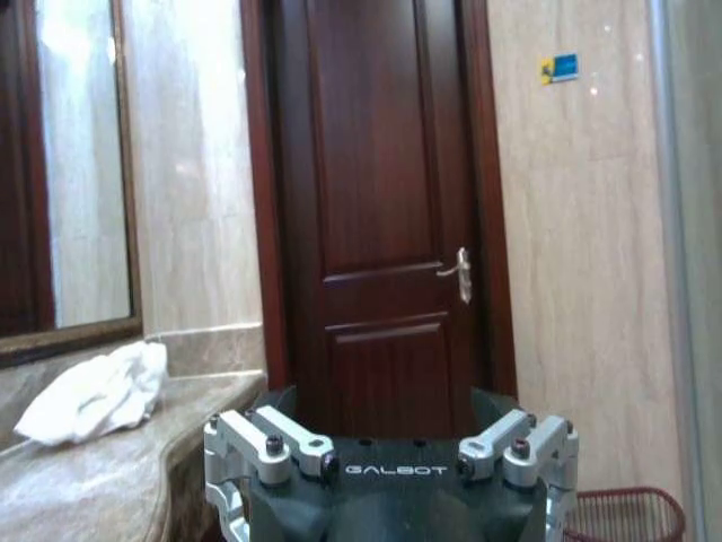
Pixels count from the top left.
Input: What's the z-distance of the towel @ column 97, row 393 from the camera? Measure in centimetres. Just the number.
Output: 80.3
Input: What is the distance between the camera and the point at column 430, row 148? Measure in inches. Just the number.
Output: 52.4
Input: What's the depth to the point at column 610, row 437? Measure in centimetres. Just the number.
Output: 118.5
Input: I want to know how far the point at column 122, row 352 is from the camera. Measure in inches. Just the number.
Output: 33.9
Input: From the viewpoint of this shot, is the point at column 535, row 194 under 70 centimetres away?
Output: no
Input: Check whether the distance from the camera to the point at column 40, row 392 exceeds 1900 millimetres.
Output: no
